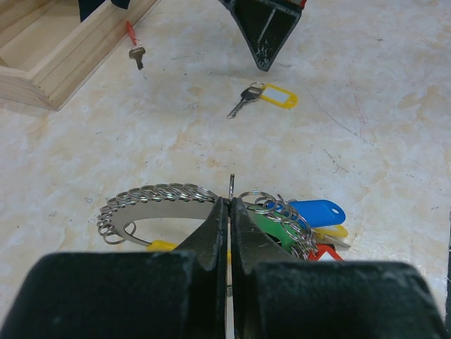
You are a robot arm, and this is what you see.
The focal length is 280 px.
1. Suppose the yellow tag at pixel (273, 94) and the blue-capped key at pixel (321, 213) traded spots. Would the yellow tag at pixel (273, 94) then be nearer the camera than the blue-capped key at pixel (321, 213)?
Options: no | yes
yes
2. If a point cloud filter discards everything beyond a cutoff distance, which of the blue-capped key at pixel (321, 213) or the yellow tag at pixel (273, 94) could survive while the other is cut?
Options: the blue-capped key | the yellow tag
the blue-capped key
